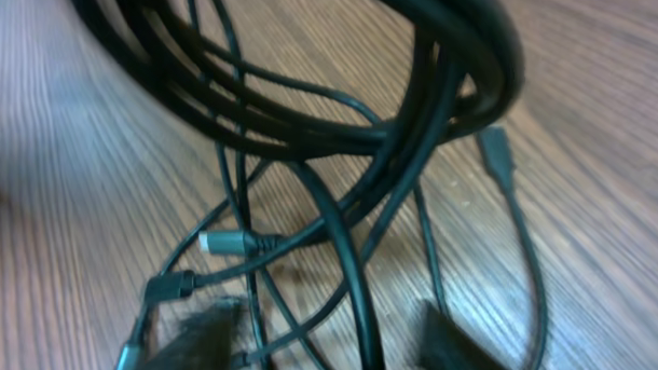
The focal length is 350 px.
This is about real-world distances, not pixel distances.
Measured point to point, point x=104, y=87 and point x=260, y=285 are 0.230 meters apart.
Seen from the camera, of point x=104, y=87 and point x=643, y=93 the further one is point x=104, y=87.
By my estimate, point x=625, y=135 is 0.182 meters from the camera.
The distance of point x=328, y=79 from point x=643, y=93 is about 0.183 meters.
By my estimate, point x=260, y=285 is 0.190 meters from the camera.
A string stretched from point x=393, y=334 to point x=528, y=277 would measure 0.069 meters.
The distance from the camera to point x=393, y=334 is 0.165 meters.
